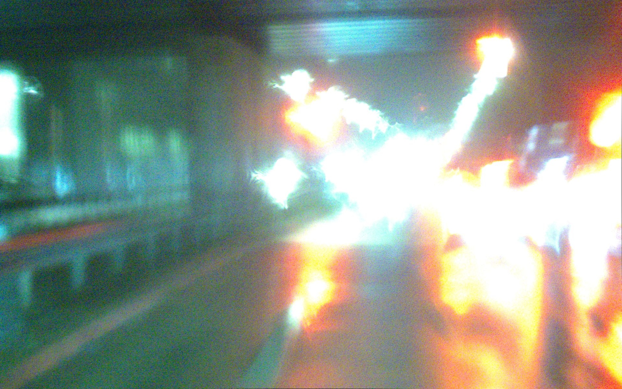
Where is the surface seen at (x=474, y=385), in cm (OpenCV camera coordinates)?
(123, 144, 827)

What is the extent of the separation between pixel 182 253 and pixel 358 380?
11.0 m

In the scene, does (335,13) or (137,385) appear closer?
(137,385)

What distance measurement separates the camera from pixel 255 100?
98.6 feet

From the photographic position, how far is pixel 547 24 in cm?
2735

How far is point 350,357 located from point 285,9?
15.6 m

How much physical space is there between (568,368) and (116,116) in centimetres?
6545

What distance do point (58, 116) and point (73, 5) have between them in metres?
56.5

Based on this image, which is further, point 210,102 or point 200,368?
point 210,102

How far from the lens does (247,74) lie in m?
28.9

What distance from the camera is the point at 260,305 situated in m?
13.5

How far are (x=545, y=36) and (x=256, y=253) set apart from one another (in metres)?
13.3

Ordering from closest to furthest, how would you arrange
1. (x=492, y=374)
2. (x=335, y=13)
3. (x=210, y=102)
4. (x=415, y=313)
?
(x=492, y=374), (x=415, y=313), (x=335, y=13), (x=210, y=102)

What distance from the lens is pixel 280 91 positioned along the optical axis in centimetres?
3511

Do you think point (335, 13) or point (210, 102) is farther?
point (210, 102)

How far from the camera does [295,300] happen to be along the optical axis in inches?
543

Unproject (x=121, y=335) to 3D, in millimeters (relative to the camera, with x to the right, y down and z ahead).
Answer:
(-1770, 1366, 10490)

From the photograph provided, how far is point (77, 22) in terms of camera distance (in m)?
26.7

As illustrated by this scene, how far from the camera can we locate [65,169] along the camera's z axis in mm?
63436

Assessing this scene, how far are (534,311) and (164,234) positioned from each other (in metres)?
10.3

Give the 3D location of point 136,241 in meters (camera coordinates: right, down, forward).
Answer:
(-2.17, 0.63, 13.95)

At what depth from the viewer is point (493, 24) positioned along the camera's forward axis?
26.9 m

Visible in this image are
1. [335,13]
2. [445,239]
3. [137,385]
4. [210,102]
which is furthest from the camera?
[210,102]
